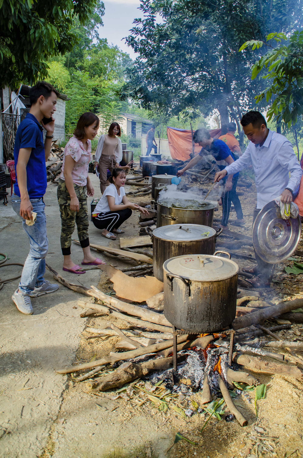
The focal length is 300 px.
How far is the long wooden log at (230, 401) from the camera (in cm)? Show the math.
Endpoints: (218, 377), (245, 425)
Physical span ≈ 41.8 cm
Span in pixels = √((245 - 218)² + (425 - 377)²) = 55 px
Depth = focal length · physical span / span in pixels = 300 · 41.8 / 55 = 228.0 cm
